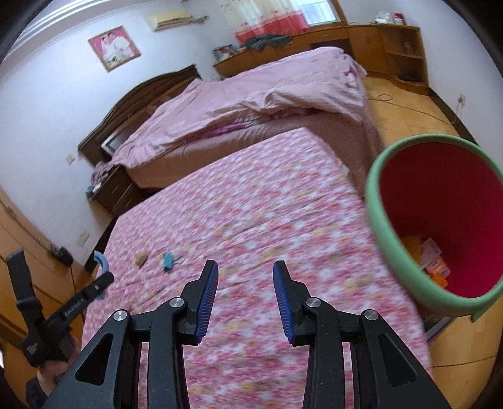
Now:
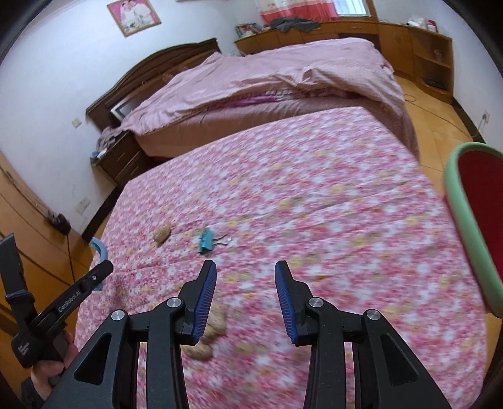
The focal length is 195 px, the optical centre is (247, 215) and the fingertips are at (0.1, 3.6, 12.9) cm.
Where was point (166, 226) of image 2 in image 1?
[143, 253]
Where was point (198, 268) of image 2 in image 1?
[162, 282]
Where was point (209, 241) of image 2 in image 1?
[169, 262]
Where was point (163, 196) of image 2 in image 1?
[144, 229]
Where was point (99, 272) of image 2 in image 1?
[101, 283]
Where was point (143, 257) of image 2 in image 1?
[129, 277]
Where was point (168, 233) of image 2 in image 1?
[145, 258]
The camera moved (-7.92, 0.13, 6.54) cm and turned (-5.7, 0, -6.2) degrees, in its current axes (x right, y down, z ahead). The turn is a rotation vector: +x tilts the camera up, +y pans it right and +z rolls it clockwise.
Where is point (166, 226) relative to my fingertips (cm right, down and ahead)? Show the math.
Match in image 1: (143, 253)
Lens distortion: too large to triangulate
Depth by eye ≈ 24.3 cm
Right of the camera ≈ -10.7 cm
Down from the camera ≈ 1.5 cm
Offset = (right, down, depth) − fingertips = (-10.7, 1.5, 24.3) − (0.1, 3.6, 12.9) = (-10.8, -2.1, 11.4) cm
Would closing now pinch that exact spot? no
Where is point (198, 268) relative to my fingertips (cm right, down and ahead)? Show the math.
Match in image 1: (162, 282)
Lens distortion: too large to triangulate
Depth by eye ≈ 19.4 cm
Right of the camera ≈ -5.1 cm
Down from the camera ≈ 5.6 cm
Offset = (right, down, depth) − fingertips = (-5.1, 5.6, 19.4) − (0.1, 3.6, 12.9) = (-5.2, 2.0, 6.5) cm
Would closing now pinch that exact spot? no
